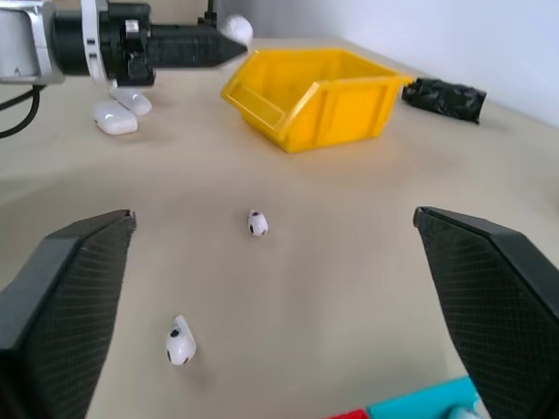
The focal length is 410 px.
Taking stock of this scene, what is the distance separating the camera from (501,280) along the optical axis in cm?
7.2

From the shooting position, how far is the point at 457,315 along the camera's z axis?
0.087m

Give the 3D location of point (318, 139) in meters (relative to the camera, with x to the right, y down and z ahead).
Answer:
(0.044, -0.080, 0.468)

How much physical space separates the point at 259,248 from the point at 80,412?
0.819ft

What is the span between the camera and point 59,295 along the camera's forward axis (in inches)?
2.40

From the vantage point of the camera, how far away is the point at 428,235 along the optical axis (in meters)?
0.101

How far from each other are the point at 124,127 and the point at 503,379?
0.421m

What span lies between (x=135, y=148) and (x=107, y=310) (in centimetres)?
36.9

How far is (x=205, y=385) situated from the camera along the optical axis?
22.2cm

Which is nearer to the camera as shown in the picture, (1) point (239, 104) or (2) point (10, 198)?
(2) point (10, 198)

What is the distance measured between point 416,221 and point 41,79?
1.016ft

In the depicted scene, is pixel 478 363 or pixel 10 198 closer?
pixel 478 363

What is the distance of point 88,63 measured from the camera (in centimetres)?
29.5

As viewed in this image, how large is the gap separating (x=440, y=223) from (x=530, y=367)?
36mm

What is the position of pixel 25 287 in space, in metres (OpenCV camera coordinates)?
(-0.039, 0.012, 0.060)

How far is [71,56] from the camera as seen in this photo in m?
0.296

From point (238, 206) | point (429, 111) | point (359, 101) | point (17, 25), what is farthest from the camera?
point (429, 111)

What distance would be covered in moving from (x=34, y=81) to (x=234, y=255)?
20.5cm

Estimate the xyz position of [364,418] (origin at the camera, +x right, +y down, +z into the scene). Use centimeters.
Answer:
(3.4, 8.6, 16.9)

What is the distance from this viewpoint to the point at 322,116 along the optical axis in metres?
0.447

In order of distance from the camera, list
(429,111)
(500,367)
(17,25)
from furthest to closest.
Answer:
(429,111), (17,25), (500,367)

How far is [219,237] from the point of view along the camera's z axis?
320 mm

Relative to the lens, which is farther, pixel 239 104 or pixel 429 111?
pixel 429 111
